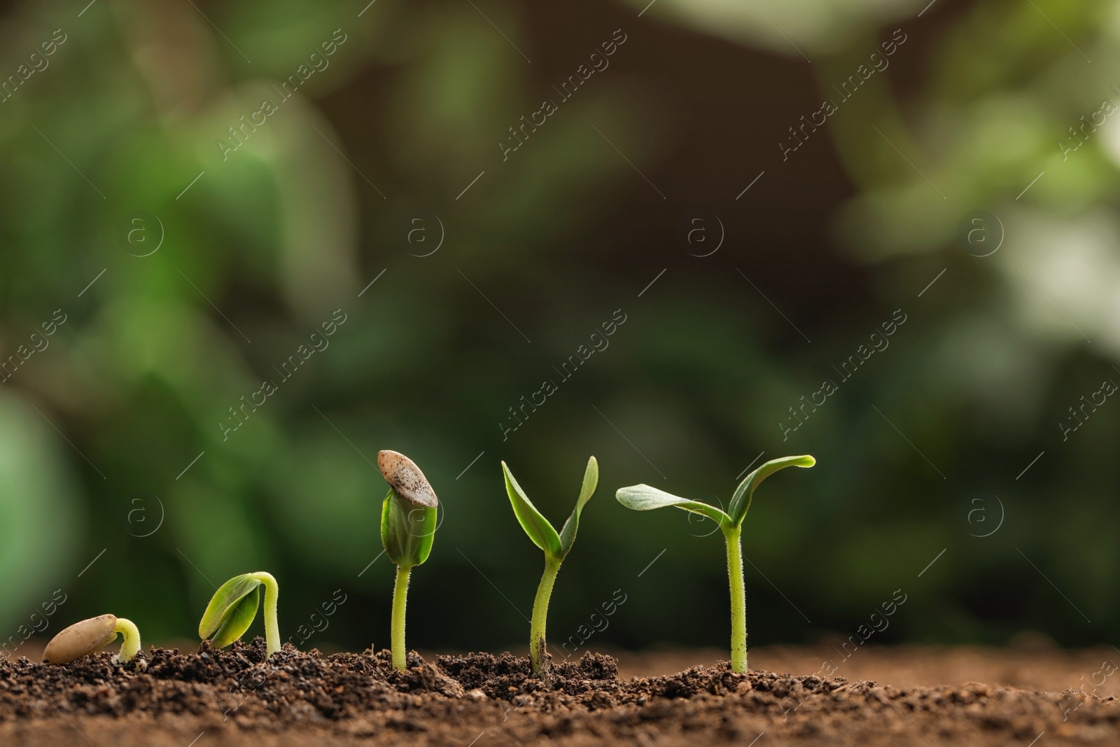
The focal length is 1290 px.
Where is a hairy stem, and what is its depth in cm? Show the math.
Pixel: (737, 601)
Edge pixels: (733, 528), (740, 671)
Span in pixels = √((740 - 733)² + (671 - 528)²) = 143 px
Physical span ≈ 3.0 cm
Depth = focal length · physical span / span in pixels = 1290 · 3.0 / 143 = 27.1 cm
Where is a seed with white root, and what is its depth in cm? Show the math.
Pixel: (93, 640)
Edge pixels: (43, 650), (139, 632)
Span in pixels = √((139 - 43)² + (650 - 632)²) = 98 px
Physical span ≈ 2.0 cm
Depth = focal length · physical span / span in pixels = 1290 · 2.0 / 98 = 26.3 cm
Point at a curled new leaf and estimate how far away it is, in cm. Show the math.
Pixel: (664, 500)
Edge pixels: (616, 492), (731, 517)
Span in pixels = √((731 - 616)² + (517 - 492)²) = 118 px
Physical span ≈ 2.4 cm
Depth = focal length · physical span / span in pixels = 1290 · 2.4 / 118 = 26.2 cm
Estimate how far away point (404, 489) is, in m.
0.266
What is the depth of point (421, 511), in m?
0.272
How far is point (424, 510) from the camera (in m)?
0.271
